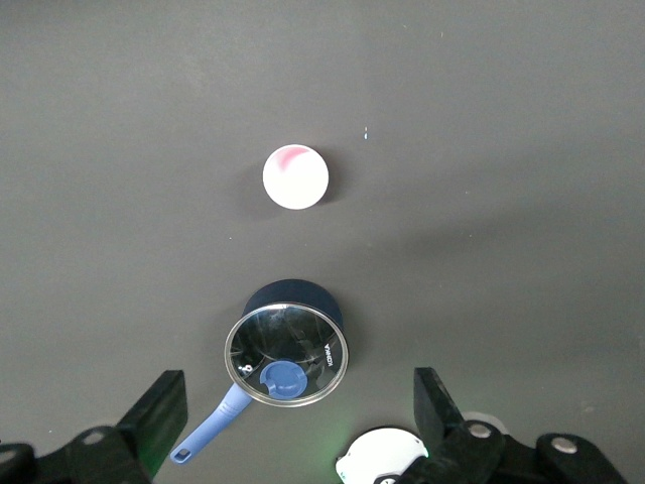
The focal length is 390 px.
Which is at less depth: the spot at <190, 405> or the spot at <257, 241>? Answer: the spot at <257, 241>
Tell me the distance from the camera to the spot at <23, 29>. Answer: approx. 47.4 centimetres
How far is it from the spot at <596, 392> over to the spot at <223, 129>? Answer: approx. 74.2 centimetres
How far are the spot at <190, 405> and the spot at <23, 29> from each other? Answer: approx. 59.4 centimetres
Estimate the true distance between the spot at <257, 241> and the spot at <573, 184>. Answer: approx. 45.5 centimetres
